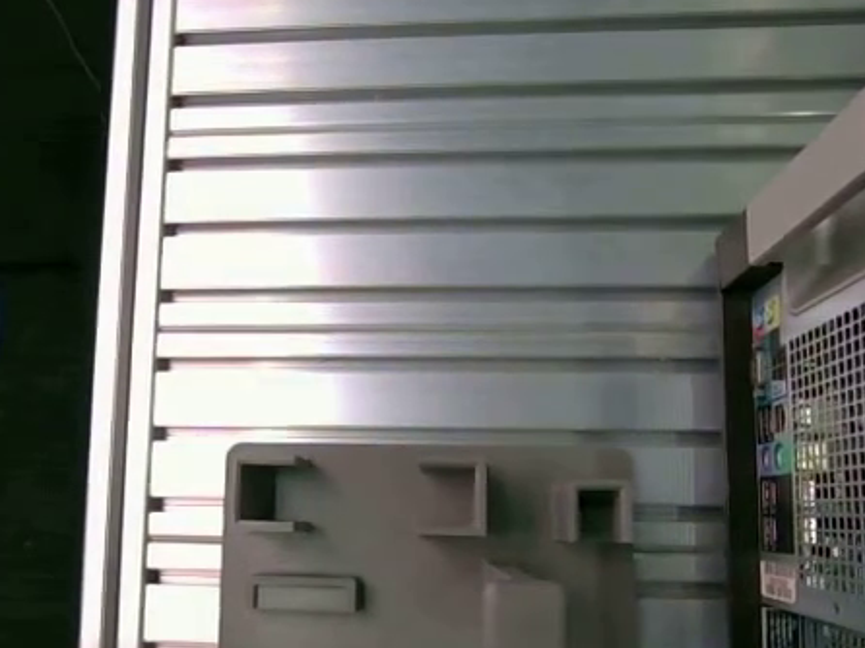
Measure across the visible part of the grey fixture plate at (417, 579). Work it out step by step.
Physical size ≈ 21.8 cm
Edges: (220, 639), (639, 639)
Apparent size = 639 - 220 = 419 px
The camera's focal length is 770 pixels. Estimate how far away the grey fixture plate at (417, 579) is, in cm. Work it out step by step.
Distance from the camera = focal length × physical size / apparent size = 770 × 21.8 / 419 = 40.1 cm
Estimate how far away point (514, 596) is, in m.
0.266
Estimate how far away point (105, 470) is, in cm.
43.0
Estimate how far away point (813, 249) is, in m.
0.333
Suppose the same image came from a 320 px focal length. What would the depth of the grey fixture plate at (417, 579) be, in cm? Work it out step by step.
Distance from the camera = focal length × physical size / apparent size = 320 × 21.8 / 419 = 16.6 cm
